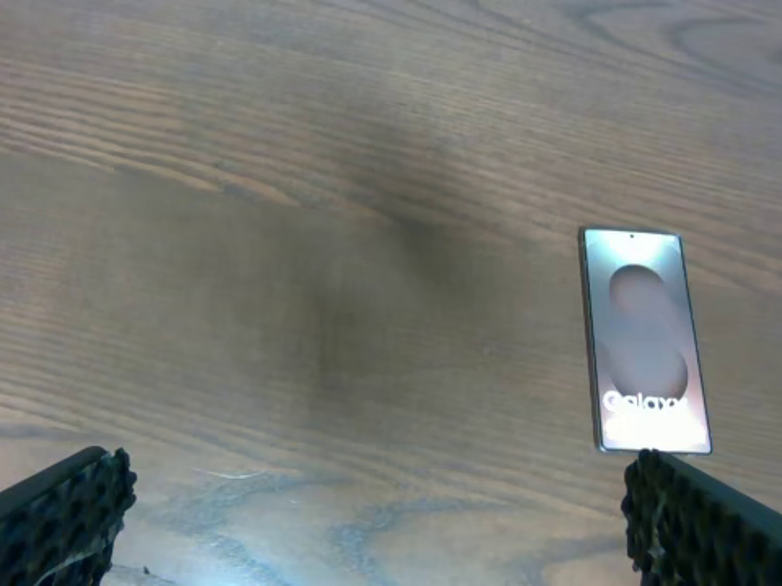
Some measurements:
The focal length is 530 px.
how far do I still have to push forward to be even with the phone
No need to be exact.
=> approx. 25 cm
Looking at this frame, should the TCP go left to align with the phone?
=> no
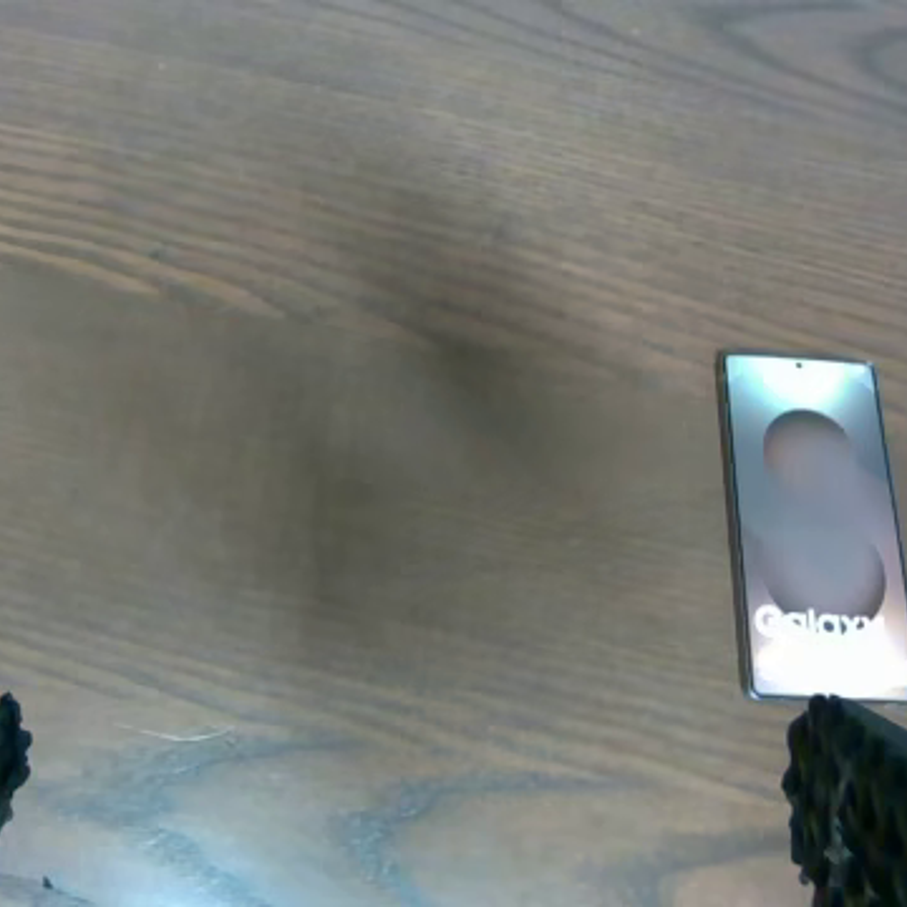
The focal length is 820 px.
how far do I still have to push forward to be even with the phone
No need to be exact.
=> approx. 26 cm
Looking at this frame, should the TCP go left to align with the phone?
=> no
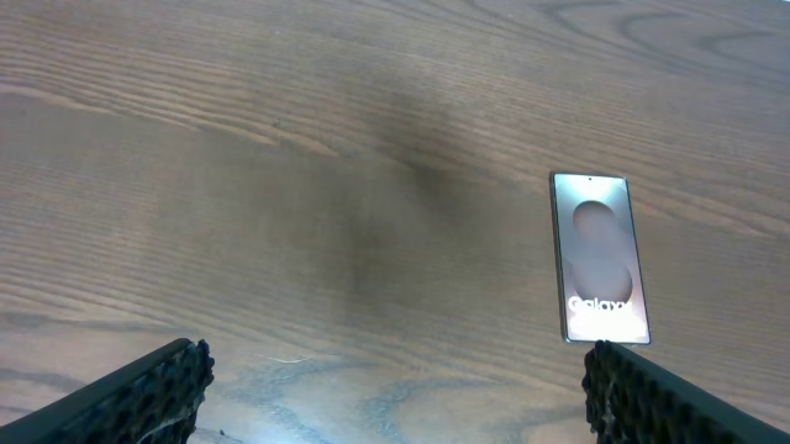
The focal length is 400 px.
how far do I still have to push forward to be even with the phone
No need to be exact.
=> approx. 25 cm
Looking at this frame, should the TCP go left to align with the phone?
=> no
